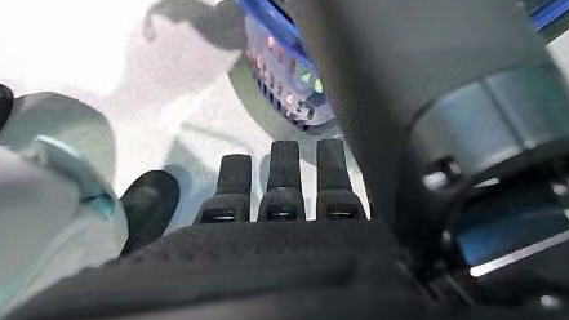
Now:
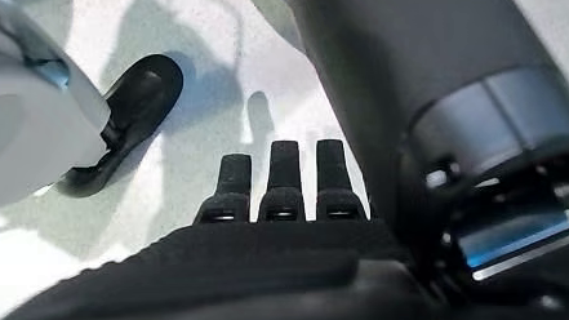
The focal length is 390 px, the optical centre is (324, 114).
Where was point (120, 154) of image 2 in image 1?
hidden
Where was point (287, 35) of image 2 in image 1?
hidden
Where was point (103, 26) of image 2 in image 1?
[111, 149]
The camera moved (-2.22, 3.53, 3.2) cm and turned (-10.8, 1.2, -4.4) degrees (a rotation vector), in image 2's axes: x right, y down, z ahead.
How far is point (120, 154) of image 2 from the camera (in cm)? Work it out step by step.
Match in image 1: hidden, so can't triangulate
Depth ≈ 45.1 cm
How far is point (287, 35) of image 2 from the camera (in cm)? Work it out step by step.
Match in image 1: hidden, so can't triangulate
Depth ≈ 53.6 cm
